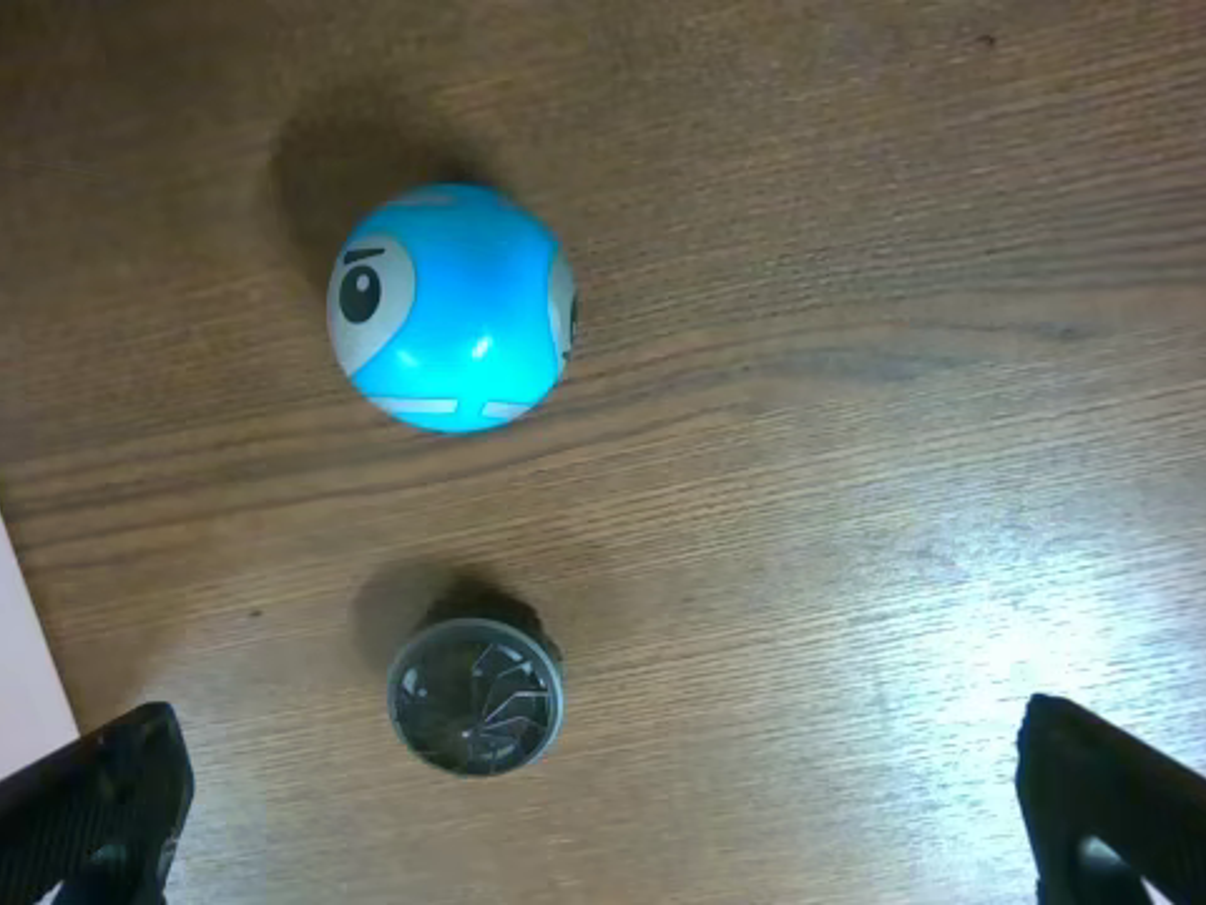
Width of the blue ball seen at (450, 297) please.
57 millimetres

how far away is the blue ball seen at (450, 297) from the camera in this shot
176 millimetres

